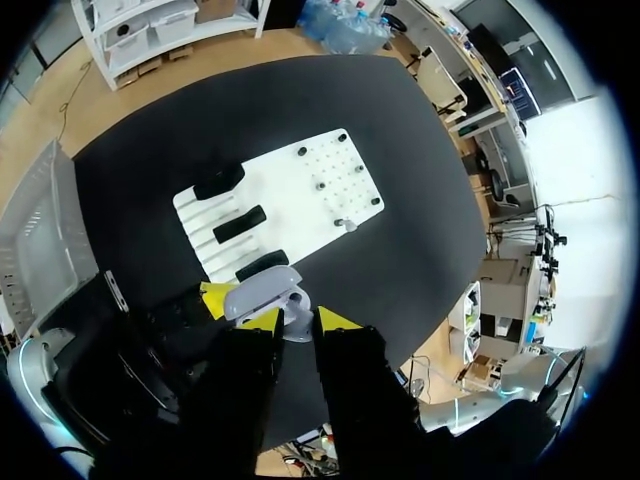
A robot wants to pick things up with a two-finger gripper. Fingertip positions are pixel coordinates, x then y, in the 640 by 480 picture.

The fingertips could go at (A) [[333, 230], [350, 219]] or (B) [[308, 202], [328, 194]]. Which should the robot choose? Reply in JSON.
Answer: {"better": "A", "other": "misses"}

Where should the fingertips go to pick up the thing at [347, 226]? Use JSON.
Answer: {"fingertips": [[326, 224], [357, 226]]}

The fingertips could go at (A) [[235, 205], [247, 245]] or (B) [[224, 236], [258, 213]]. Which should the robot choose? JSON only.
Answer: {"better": "A", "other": "too_narrow"}

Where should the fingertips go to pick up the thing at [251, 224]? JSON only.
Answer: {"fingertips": [[231, 211], [246, 241]]}

